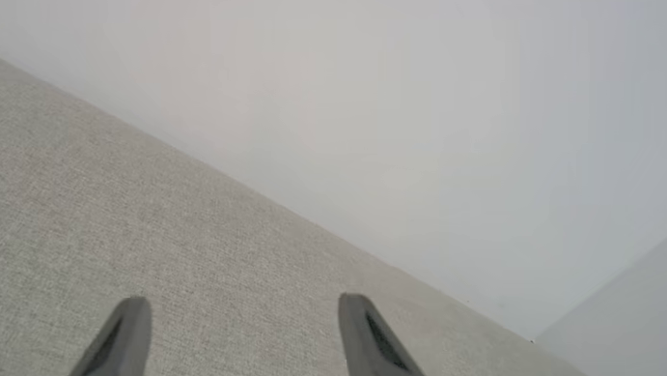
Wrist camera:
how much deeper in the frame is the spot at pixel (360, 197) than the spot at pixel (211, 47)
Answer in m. The spot at pixel (360, 197) is 0.125 m farther back.
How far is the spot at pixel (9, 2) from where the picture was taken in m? It's roughly 0.452 m from the lens.
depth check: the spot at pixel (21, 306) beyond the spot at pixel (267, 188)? Nope
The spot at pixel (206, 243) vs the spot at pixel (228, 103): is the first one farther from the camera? Nope
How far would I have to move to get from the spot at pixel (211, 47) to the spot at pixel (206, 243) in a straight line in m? The distance is about 0.292 m.
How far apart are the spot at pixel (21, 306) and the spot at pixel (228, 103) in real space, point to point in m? About 0.389 m apart.
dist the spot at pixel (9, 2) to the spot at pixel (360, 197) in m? Straight line: 0.458 m.
